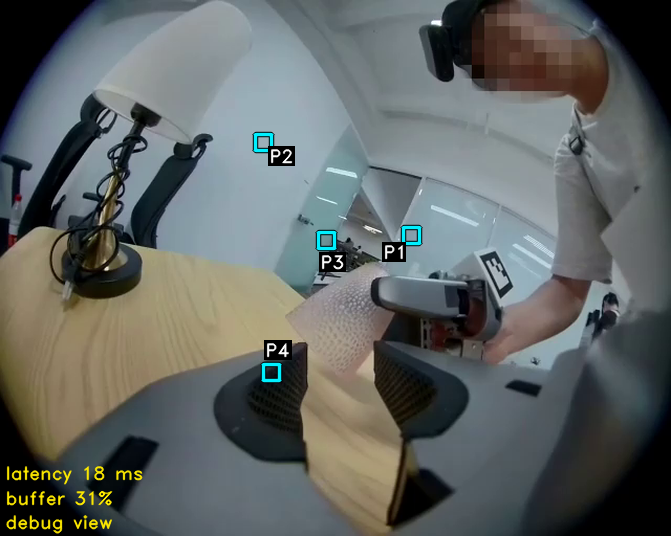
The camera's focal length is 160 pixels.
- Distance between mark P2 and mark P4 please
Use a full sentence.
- The Euclidean distance from mark P2 to mark P4 measures 1.57 m.
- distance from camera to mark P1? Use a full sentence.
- The z-distance from the camera to mark P1 is 1.89 m.
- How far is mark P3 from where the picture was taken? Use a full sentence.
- Mark P3 appears at a camera distance of 2.33 m.
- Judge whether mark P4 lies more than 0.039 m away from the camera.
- yes
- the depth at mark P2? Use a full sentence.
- Mark P2 lies at roughly 1.04 m from the camera.
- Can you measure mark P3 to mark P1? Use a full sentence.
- Going straight from mark P3 to mark P1 covers 1.19 m.
